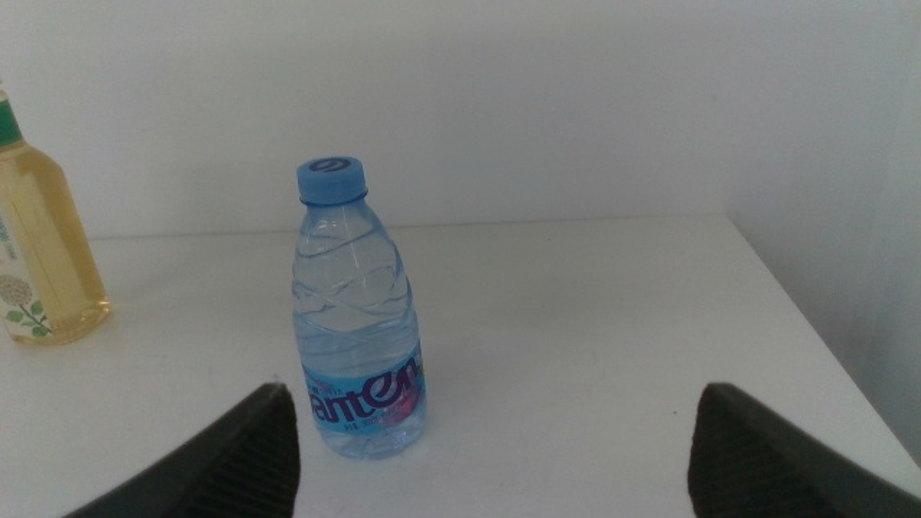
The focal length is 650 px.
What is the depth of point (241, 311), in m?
0.53
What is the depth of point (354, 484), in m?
0.35
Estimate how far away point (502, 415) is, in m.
0.39
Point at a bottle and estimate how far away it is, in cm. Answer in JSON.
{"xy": [356, 325], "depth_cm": 32.6}
